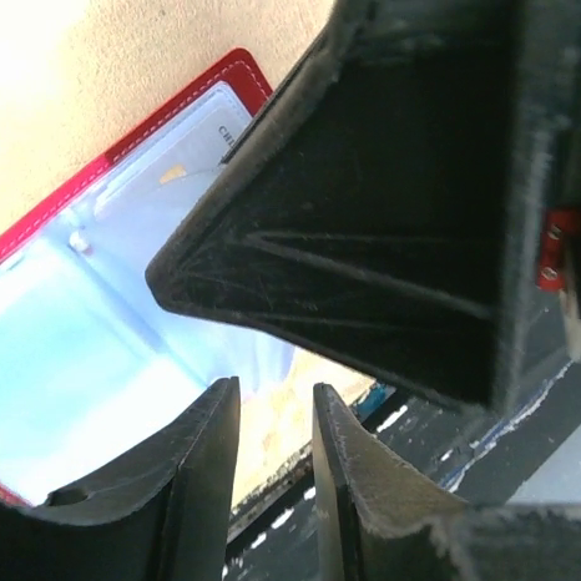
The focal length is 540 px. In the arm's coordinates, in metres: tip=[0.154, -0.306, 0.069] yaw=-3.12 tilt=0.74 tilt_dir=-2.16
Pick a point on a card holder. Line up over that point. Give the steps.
Card holder: pixel (36, 367)
Going straight down, the gripper lands at: (207, 333)
Gap right in the image ≈ -0.057 m
Gap up in the image ≈ -0.003 m
Image right, in the arm's axes = (cos(yaw), sin(yaw)) = (cos(-3.12), sin(-3.12)) = (-1.000, -0.022)
Image up, in the arm's axes = (-sin(yaw), cos(yaw)) = (0.022, -1.000)
Move = gap right × image right + gap up × image up = -0.057 × (-1.000, -0.022) + (-0.003) × (0.022, -1.000) = (0.057, 0.004) m
Target = tip + move = (0.154, -0.306) + (0.057, 0.004) = (0.211, -0.302) m
Length of the move = √(0.057² + 0.004²) = 0.057 m
Lined up before moving (within 0.02 m)? 0.057 ≥ 0.02, so no
